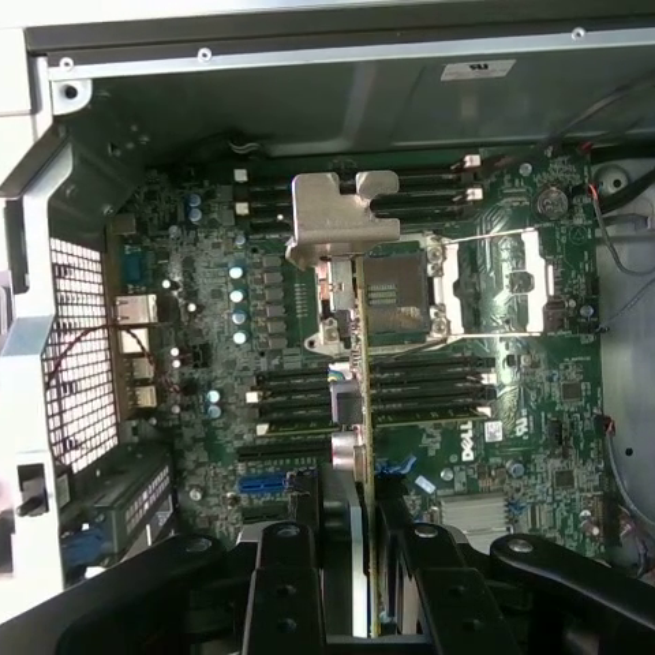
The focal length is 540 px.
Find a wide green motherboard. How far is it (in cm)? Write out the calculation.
Location: (489, 392)
Opposite edges: (166, 371), (598, 349)
Apparent size = √((598 − 166)² + (371 − 349)²) = 433 px
Real size ≈ 28.1 cm
Distance = focal length × real size / apparent size = 540 × 28.1 / 433 = 35.0 cm
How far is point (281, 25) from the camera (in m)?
0.19
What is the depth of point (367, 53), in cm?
19.6
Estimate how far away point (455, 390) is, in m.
0.34
